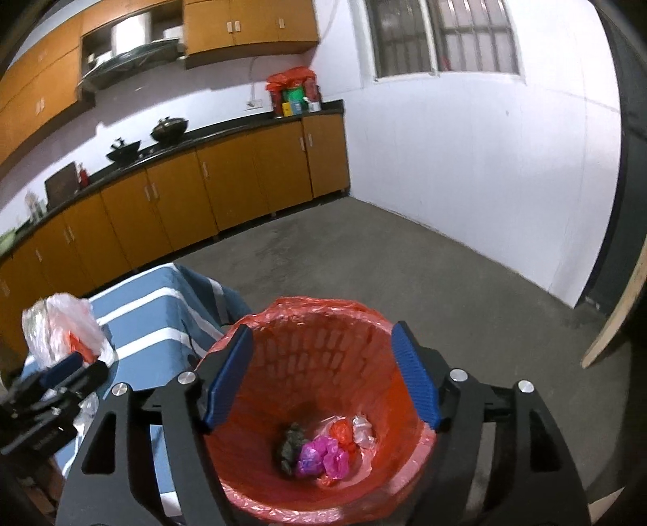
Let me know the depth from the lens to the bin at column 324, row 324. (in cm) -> about 33.9 cm
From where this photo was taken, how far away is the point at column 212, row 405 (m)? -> about 0.066 m
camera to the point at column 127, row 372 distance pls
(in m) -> about 0.255 m
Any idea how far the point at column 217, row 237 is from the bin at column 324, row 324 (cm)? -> about 169.2 cm
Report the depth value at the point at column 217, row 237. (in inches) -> about 70.7 in
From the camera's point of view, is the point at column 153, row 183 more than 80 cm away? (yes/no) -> yes
